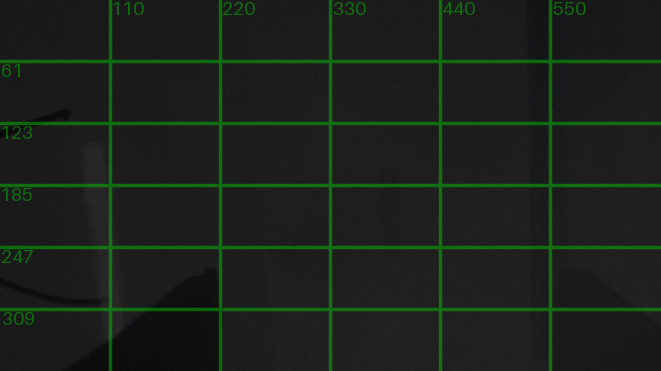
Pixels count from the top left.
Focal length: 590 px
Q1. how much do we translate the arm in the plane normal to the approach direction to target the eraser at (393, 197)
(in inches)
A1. 0.1 right, 0.6 up

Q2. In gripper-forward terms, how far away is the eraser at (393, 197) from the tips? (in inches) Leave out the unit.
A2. 0.9

